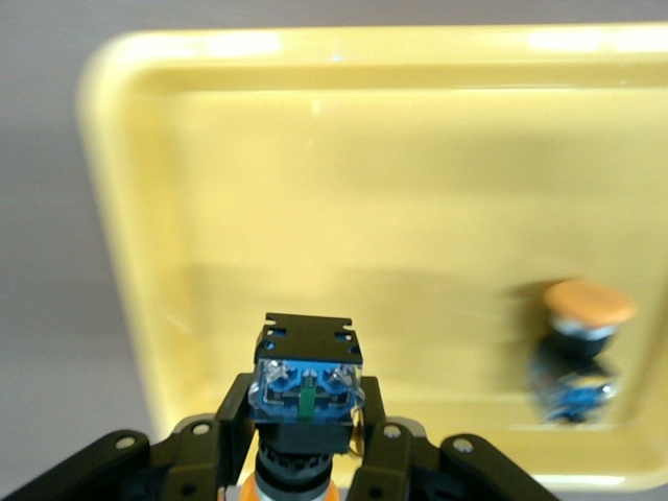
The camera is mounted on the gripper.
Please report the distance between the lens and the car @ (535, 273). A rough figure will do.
I don't see any car in this image.
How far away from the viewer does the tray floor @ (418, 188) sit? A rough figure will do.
Depth: 212 mm.
